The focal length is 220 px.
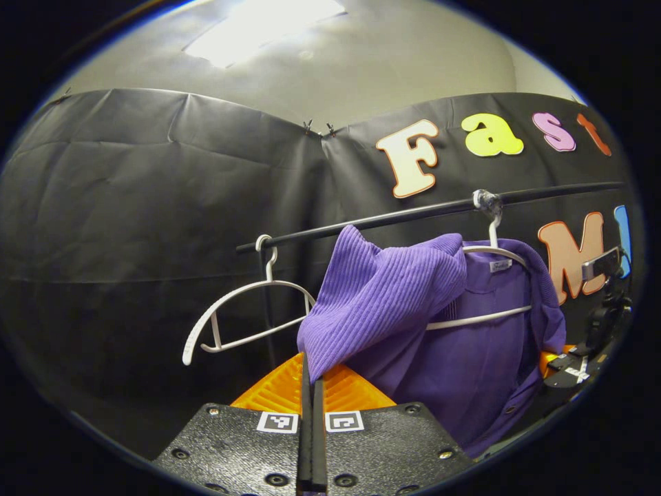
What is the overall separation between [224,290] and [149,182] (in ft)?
1.089

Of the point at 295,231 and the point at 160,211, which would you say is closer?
the point at 160,211

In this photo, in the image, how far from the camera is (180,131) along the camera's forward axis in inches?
16.48

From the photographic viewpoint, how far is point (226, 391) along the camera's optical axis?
377 mm

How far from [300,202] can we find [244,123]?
15.48 inches

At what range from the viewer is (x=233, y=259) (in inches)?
18.54

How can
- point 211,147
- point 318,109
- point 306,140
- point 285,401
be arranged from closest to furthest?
point 285,401 → point 211,147 → point 306,140 → point 318,109

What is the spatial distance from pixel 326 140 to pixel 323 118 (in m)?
0.205

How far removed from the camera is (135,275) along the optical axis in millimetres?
290

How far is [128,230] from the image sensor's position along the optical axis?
29.3cm

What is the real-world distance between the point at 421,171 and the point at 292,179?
465 millimetres

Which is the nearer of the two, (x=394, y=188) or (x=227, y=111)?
(x=227, y=111)

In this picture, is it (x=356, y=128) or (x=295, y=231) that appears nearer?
(x=295, y=231)

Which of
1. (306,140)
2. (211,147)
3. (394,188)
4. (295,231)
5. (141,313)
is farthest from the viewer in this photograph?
(306,140)

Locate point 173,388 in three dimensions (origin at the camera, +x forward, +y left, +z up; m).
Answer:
(0.282, 0.321, -0.338)

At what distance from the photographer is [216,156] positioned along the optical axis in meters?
0.504

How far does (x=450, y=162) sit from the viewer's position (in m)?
0.637

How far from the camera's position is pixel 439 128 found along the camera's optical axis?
2.169 feet

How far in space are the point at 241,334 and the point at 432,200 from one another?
72.5 centimetres

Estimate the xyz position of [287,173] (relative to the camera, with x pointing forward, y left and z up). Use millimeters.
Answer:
(726, 148, 297)

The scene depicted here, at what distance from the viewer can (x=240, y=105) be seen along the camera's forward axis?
0.614m

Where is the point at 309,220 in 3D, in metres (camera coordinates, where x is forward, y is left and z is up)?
(0.746, 0.071, 0.106)
